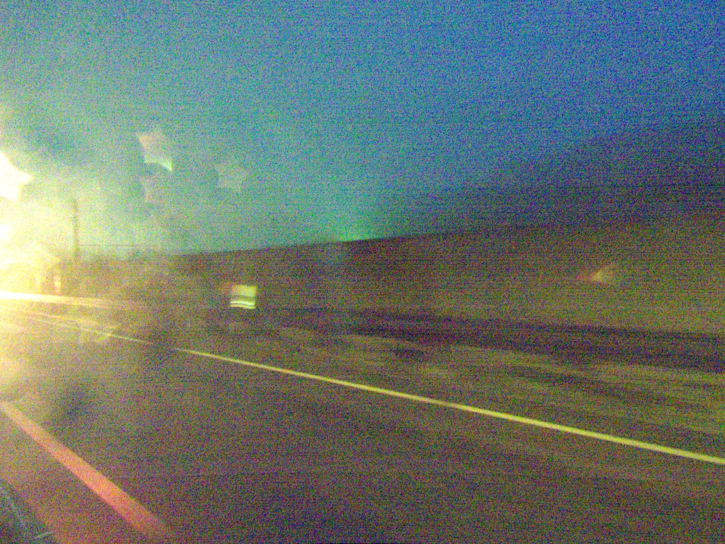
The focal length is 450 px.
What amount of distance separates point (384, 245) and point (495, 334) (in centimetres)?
307

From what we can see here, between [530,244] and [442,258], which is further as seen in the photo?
[442,258]

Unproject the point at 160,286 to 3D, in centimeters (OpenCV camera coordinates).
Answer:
(-678, 46, 1521)

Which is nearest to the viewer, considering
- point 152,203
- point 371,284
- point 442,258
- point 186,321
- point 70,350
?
point 152,203

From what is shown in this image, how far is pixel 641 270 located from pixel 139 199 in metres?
5.85

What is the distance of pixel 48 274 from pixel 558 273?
87.4 feet

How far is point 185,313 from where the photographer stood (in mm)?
11577

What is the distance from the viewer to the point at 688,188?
550cm

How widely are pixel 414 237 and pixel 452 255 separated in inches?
33.2

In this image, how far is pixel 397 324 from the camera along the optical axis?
7.14m

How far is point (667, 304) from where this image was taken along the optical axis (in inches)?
223

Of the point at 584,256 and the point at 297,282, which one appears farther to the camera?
the point at 297,282

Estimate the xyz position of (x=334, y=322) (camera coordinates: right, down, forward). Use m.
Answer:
(-0.51, 0.88, 8.17)

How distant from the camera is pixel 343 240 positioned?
9.48 meters

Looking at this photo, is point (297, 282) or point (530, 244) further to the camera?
point (297, 282)

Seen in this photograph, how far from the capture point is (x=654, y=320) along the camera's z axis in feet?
18.9

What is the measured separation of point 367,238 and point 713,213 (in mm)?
5419

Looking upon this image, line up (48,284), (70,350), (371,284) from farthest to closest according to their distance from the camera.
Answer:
(48,284) > (70,350) > (371,284)

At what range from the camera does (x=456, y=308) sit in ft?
25.1

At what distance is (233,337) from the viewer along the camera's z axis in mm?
10445

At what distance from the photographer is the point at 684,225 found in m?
5.53

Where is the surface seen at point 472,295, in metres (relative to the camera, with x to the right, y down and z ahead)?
(1.82, 0.37, 7.43)

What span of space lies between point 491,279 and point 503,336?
4.49ft
